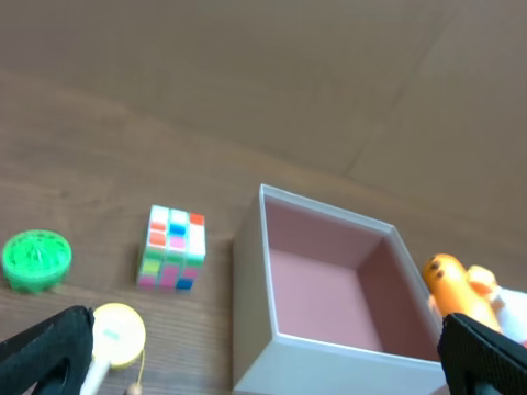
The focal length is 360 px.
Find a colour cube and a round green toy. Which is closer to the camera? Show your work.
Colour cube: at (175, 241), depth ≈ 33.5 cm
Round green toy: at (36, 254), depth ≈ 30.4 cm
Comparison: 30.4 < 33.5
Answer: round green toy
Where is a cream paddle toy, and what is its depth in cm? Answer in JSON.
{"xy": [119, 325], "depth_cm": 29.3}
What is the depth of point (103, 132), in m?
0.52
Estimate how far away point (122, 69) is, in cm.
55.5
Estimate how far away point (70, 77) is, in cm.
55.2
